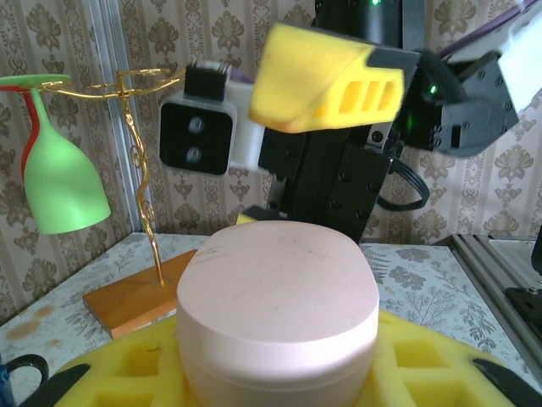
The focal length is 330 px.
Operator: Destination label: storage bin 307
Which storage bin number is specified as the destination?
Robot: The specified destination is storage bin 307.
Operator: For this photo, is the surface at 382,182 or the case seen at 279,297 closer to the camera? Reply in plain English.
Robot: Comparing how far the surface at 382,182 and the case seen at 279,297 are from the camera, the nearer is the case seen at 279,297.
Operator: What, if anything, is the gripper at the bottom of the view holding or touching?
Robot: A rounded pale pink object
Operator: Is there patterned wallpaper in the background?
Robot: Yes, the wall in the background is covered with patterned wallpaper.
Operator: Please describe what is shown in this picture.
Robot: The picture shows a rounded pale pink object at a yellow gripper, with a black and yellow robot arm behind it and a gold-coloured stand holding hanging stemware on a floral-patterned surface.
